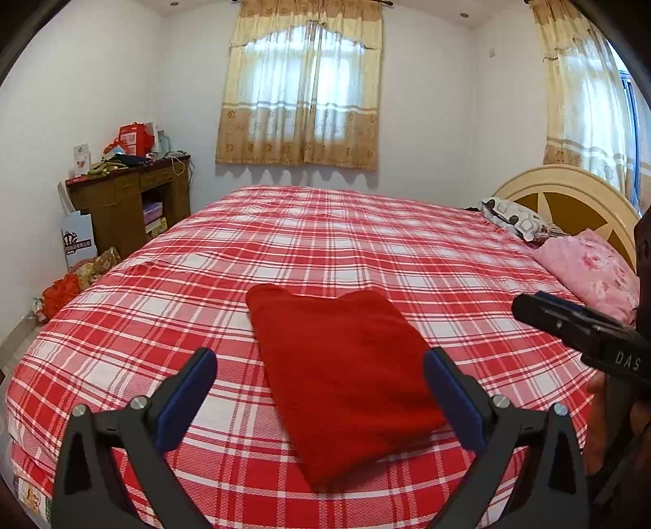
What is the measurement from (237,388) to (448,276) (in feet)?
1.732

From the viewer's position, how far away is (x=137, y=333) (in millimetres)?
296

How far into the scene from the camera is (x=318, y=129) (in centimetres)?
193.2

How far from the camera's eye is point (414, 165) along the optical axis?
2088 mm

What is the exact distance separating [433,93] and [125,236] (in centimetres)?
289.4

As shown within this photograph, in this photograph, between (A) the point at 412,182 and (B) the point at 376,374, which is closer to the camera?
(B) the point at 376,374

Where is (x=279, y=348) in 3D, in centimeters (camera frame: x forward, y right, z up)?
(26.0, -4.1, -7.7)

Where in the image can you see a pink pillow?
[590,273]

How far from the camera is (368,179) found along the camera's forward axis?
218.3cm

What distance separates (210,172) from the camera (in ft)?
7.090

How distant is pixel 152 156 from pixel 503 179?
3005 millimetres

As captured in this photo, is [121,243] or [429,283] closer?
[429,283]

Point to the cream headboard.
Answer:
(570, 195)

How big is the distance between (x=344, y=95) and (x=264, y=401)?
2344 millimetres

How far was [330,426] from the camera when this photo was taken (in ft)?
0.586

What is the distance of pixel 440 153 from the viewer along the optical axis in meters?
2.003

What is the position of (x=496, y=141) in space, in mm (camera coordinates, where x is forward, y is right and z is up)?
(1500, 1544, 1173)

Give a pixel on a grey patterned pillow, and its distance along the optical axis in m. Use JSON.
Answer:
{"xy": [517, 218], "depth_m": 1.023}

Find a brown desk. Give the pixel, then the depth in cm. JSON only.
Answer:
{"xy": [126, 204], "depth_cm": 130.4}

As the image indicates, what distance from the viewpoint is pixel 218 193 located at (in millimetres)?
2266

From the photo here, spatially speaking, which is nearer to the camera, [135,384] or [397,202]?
[135,384]
